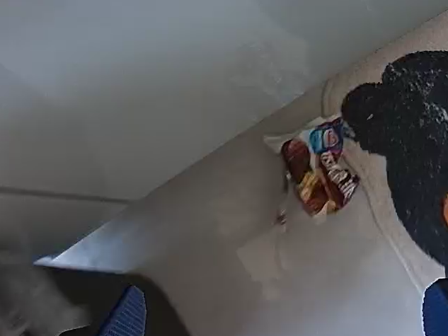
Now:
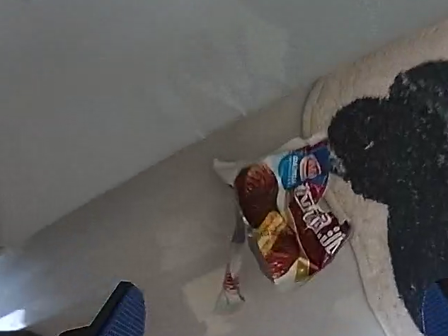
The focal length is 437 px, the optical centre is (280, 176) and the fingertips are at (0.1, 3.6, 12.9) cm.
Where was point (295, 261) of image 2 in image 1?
[325, 203]
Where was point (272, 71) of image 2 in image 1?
[298, 69]
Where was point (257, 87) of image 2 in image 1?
[287, 81]
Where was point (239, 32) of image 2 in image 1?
[270, 44]
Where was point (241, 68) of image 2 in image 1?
[274, 69]
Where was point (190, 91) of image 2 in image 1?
[240, 87]
